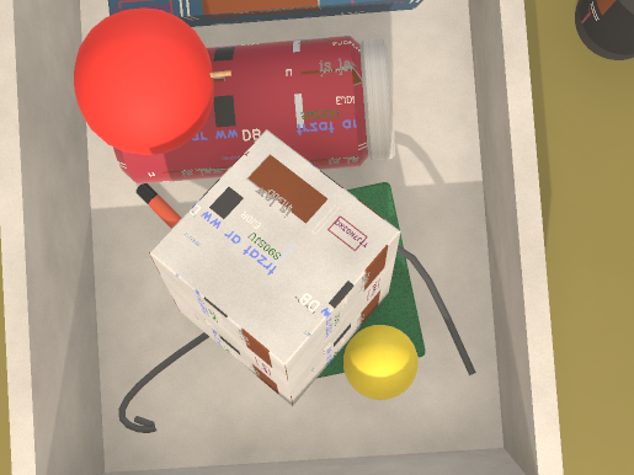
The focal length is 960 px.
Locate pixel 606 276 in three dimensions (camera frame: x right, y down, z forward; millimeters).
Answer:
(172, 23, 569)

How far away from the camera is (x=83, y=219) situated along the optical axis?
22.27 inches

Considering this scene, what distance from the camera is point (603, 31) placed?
0.536m

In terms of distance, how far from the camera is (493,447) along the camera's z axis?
56.5cm

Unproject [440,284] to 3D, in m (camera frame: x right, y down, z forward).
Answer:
(0.073, 0.028, 0.571)

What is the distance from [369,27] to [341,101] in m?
0.097

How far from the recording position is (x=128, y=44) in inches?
17.31

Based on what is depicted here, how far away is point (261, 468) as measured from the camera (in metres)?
0.555

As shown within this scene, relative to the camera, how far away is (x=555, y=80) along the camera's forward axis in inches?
22.66

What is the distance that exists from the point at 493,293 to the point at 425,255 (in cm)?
4.6

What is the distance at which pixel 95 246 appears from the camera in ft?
1.911

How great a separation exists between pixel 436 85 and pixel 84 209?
22.3 cm

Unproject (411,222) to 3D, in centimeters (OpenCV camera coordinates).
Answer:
(5.7, -0.9, 57.3)

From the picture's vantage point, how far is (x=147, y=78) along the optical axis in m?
0.439

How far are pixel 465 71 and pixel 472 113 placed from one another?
0.026m

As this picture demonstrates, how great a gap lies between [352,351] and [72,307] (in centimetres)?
15.9

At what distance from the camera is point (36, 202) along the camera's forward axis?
0.486 meters
